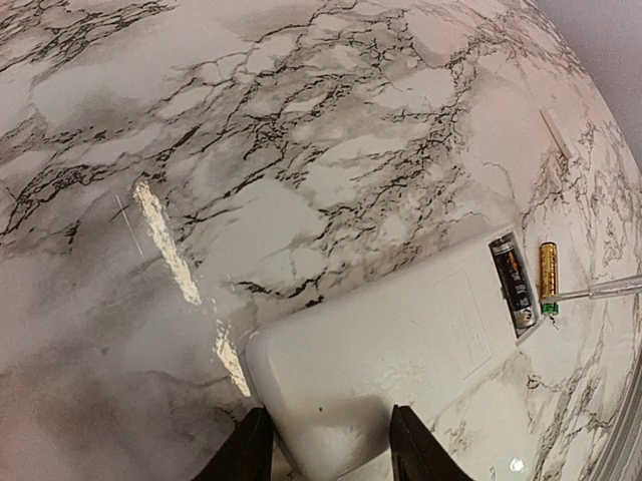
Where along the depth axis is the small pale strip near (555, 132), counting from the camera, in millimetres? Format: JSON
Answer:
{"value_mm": 230}
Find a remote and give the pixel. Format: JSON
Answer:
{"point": [401, 336]}
